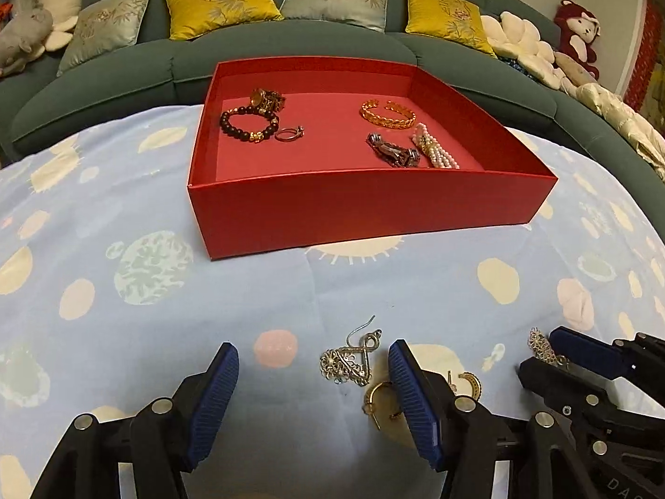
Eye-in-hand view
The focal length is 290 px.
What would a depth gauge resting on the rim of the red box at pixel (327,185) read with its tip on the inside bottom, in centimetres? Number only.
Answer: 4.8
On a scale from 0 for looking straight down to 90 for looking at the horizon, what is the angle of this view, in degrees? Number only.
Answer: 40
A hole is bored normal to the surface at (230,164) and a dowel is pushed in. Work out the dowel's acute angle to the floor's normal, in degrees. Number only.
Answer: 3
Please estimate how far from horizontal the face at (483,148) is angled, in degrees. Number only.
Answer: 90
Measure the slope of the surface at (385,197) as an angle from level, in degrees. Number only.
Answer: 89
